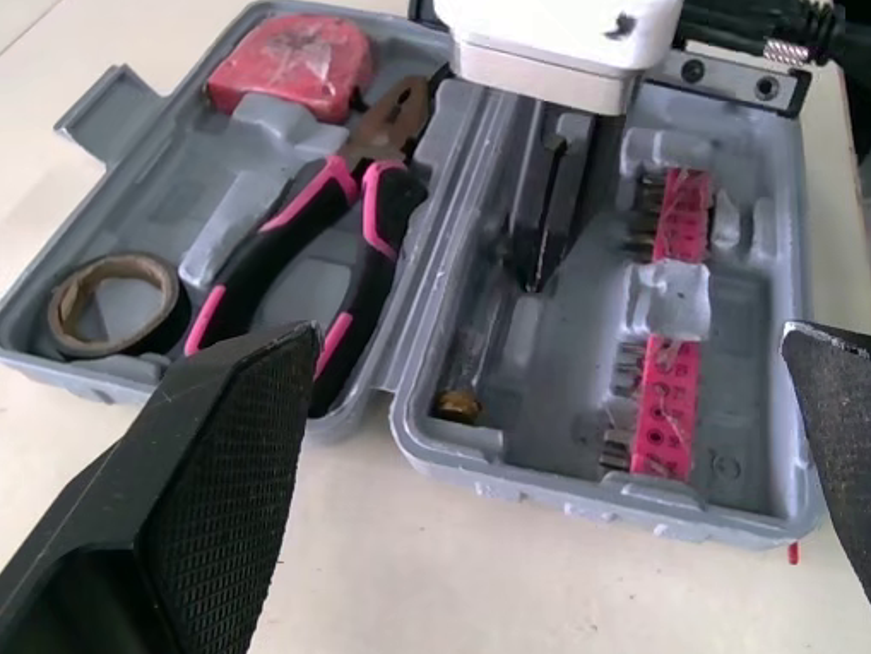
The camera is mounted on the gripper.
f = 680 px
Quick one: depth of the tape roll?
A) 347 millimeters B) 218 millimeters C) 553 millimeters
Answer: B
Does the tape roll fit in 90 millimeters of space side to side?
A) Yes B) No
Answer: A
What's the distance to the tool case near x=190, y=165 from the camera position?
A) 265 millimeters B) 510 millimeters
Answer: A
